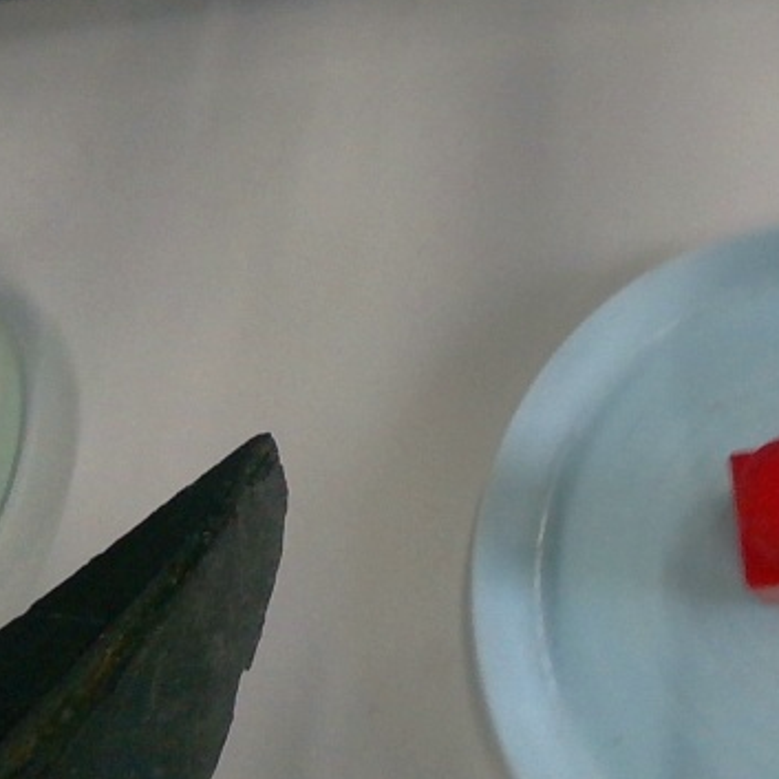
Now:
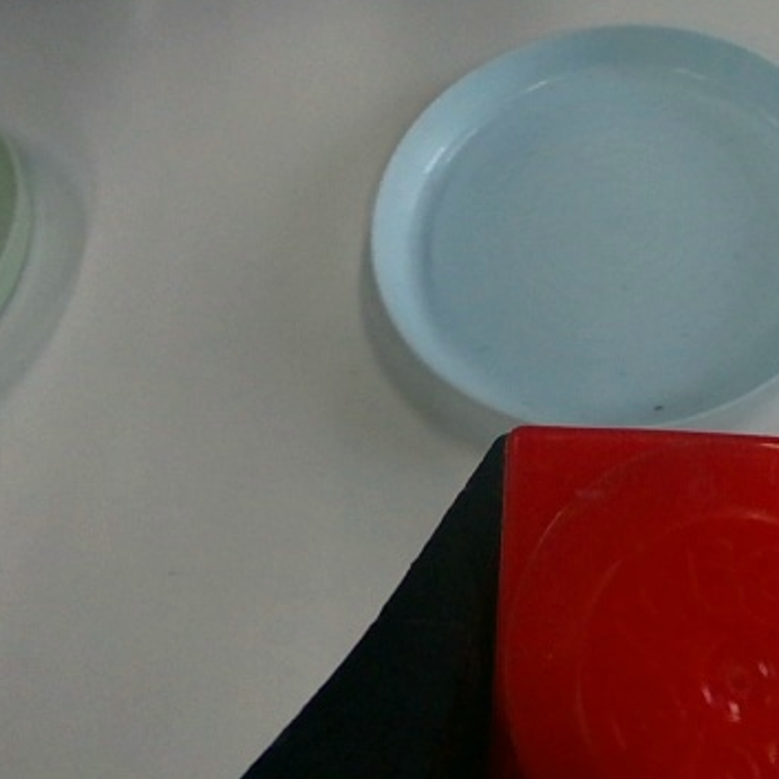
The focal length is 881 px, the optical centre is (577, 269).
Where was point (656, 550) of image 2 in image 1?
on the gripper
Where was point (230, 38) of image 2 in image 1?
[284, 152]
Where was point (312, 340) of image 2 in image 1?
[322, 642]
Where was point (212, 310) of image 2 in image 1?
hidden
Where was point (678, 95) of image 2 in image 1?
out of view
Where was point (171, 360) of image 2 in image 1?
hidden
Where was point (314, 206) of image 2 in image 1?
[349, 428]
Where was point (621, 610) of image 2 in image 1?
on the gripper
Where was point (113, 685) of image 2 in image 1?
out of view
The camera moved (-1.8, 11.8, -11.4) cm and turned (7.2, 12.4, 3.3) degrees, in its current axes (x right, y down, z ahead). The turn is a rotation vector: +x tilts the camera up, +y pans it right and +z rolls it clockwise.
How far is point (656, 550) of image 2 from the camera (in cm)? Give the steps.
Match in image 1: it moves with the camera, so can't triangulate
Depth by eye ~ 6.5 cm
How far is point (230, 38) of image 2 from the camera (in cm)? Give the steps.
Match in image 1: (284, 152)
Lens distortion: small
Without the rotation = (284, 152) rotated by (-7.2, -12.4, -3.3) degrees = (51, 282)
Shift in y = 282 - 38 = 244 px
Pixels from centre = 282 - 269 = 13 px
Depth = (focal length * move down - pixels from centre * move ahead) / shift = (881 * 11.8 - 13 * (-11.4)) / 244 = (10395.8 - (-148.2)) / 244 = 10544 / 244 = 43.2 cm
